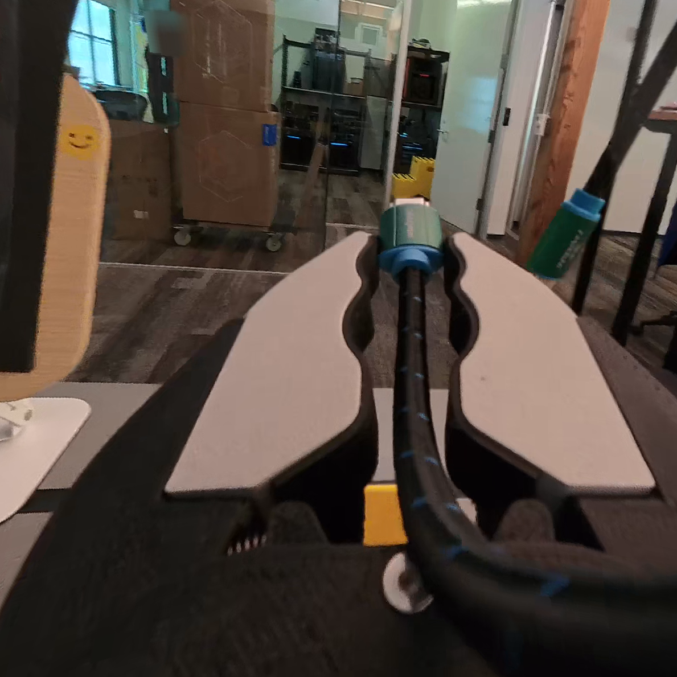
The image puts the green HDMI plug @ [409, 229] at a depth of 12.8 cm.
The camera's distance to the point at [387, 277] comes out to 293.0 cm.
The depth gap between the point at [205, 432] and the farther point at [231, 144] is 275.2 cm.
Relative to the camera, the point at [23, 221] sits at a depth of 35.0 cm.
The point at [633, 481] appears at a camera distance of 6.2 cm.
The distance from the point at [231, 144] to the green HDMI plug @ [409, 229] is 302.3 cm.
As for the point at [640, 385] and the point at [590, 148], the farther away is the point at [590, 148].
Straight-line distance, the point at [205, 432] to the point at [640, 385]: 7.2 cm.
